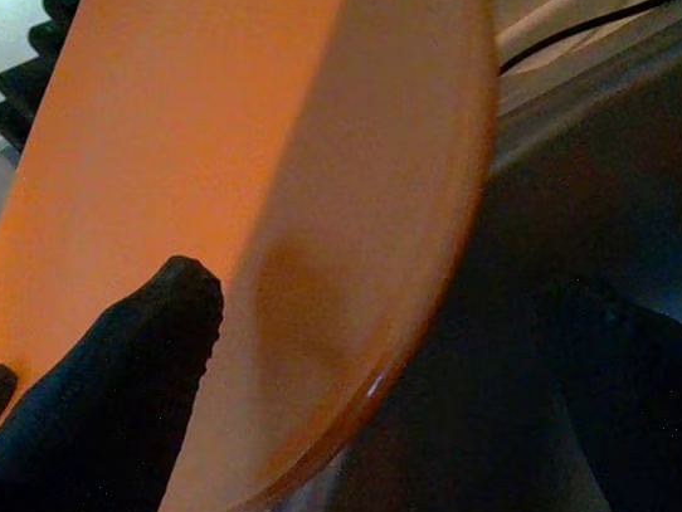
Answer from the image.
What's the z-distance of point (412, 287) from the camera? 9.1 cm.
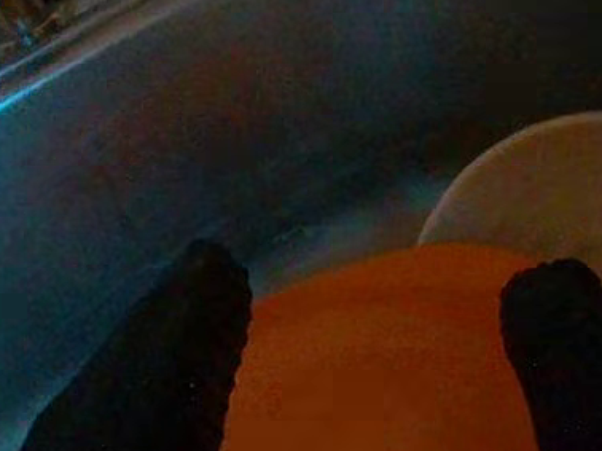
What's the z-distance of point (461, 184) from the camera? 26.4 cm.
